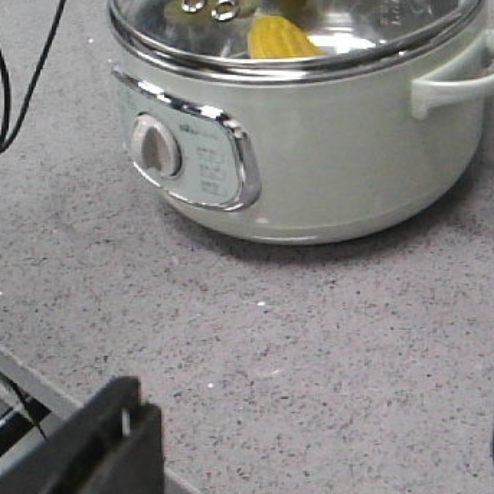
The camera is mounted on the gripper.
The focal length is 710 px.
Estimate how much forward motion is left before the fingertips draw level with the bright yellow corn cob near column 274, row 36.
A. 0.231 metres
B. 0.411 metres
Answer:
B. 0.411 metres
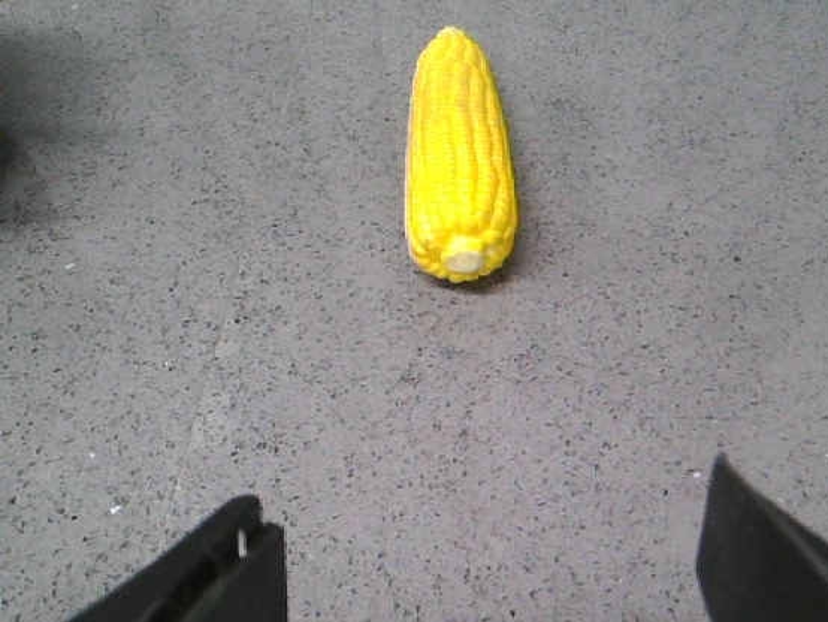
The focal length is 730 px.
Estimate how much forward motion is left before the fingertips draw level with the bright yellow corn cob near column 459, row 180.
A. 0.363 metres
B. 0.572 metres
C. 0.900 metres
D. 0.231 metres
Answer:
D. 0.231 metres
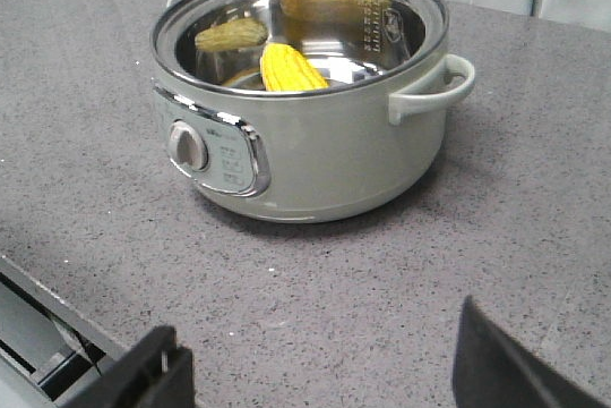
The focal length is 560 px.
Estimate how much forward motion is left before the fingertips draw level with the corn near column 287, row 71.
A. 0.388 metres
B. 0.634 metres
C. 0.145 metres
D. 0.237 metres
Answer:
A. 0.388 metres
